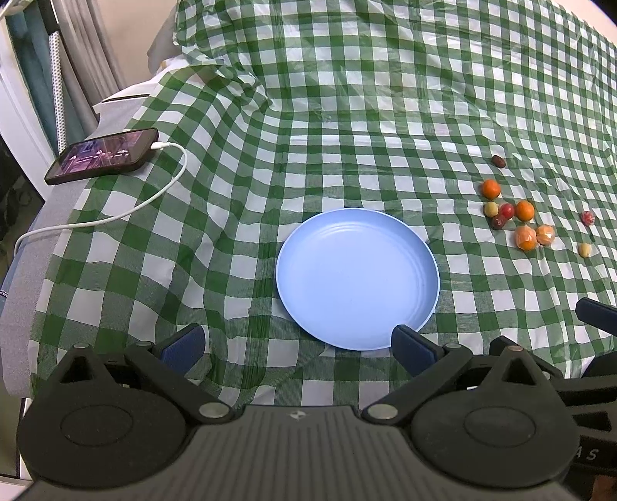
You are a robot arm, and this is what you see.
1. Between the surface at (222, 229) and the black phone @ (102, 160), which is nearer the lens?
black phone @ (102, 160)
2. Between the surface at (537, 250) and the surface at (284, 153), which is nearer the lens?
surface at (537, 250)
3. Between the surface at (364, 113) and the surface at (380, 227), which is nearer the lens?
surface at (380, 227)
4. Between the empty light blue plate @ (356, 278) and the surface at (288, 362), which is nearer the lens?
surface at (288, 362)
